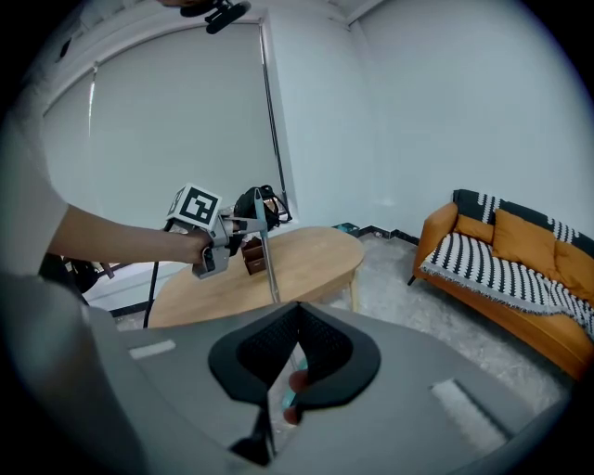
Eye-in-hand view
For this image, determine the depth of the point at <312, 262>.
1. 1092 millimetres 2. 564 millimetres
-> 2
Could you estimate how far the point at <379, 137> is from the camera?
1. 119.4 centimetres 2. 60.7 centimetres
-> 1
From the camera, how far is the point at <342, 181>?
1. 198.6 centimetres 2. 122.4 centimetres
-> 2
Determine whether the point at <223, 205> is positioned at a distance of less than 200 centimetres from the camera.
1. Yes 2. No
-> 1
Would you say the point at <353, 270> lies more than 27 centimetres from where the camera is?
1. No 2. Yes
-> 2
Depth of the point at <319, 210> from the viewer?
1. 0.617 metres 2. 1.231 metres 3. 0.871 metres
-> 2
